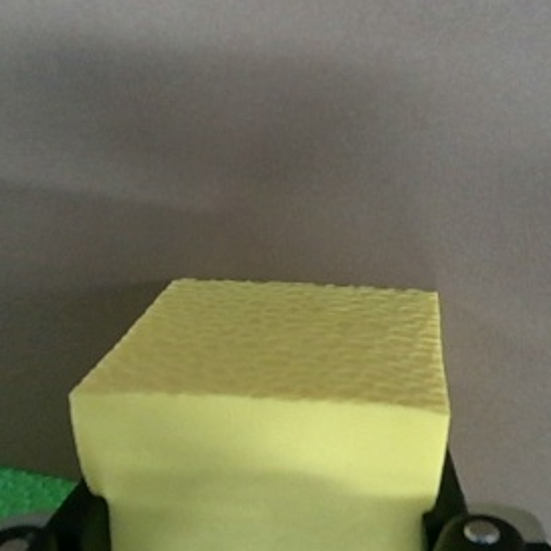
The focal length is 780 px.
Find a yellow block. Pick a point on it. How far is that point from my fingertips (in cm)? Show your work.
Where the fingertips would meet: pixel (276, 463), depth ~ 16.4 cm
Yellow block: pixel (263, 426), depth ~ 12.0 cm
Ahead = object depth - fingertip depth = 12.0 - 16.4 = -4.4 cm
Right of the fingertips ~ 0.1 cm
Down from the fingertips ~ -2.2 cm
Total distance = sqrt(ahead**2 + right**2 + down**2) = sqrt((-4.4)**2 + 0.1**2 + (-2.2)**2) = 4.9 cm
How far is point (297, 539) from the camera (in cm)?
12.4
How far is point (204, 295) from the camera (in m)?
0.167
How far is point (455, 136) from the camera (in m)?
0.166
